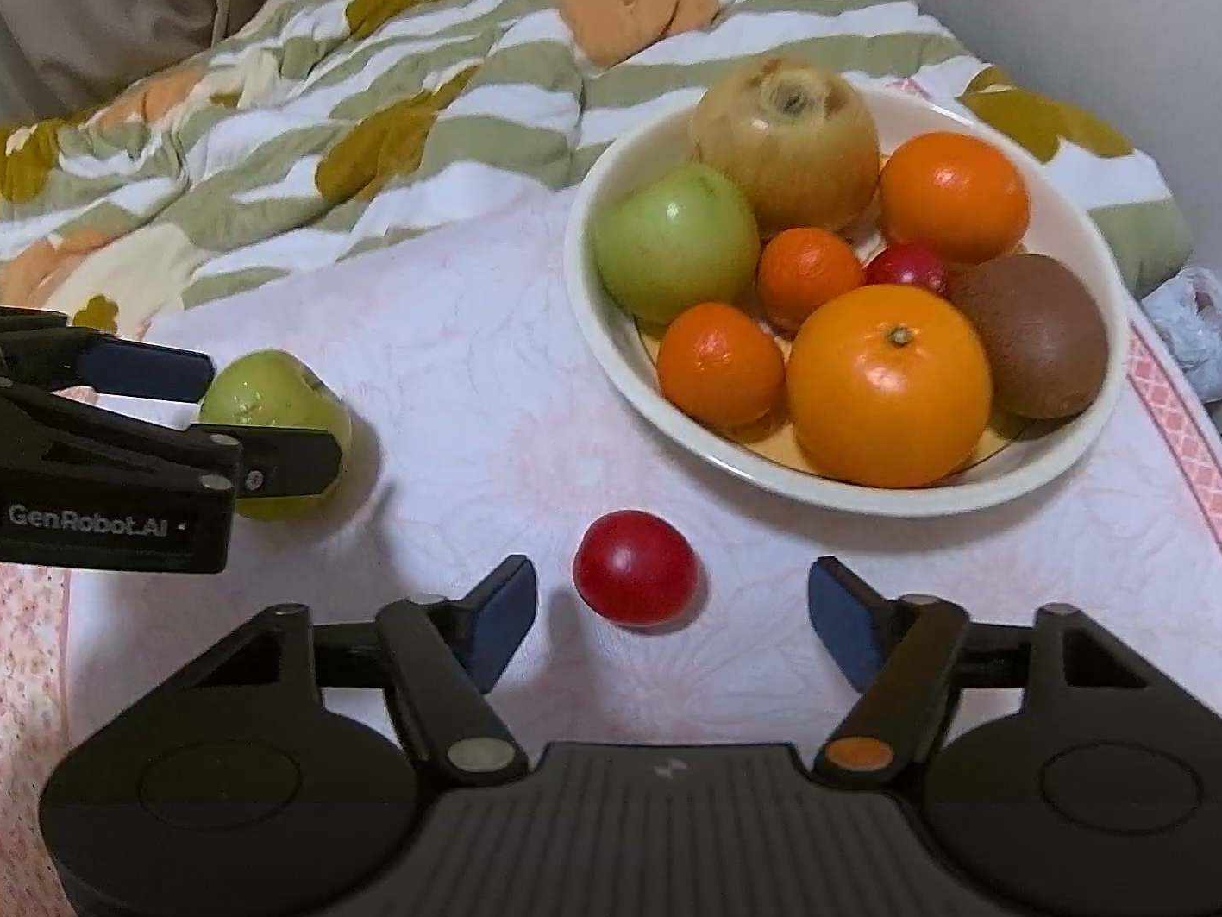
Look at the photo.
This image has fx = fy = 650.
Once the picture is rotated 180 degrees, which would have the larger top-origin y pixel value, the red fruit @ (632, 568) or the apple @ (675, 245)? -> The apple
In standard image coordinates, is the x value of the white bowl @ (1058, 229) less than half the image width? -> No
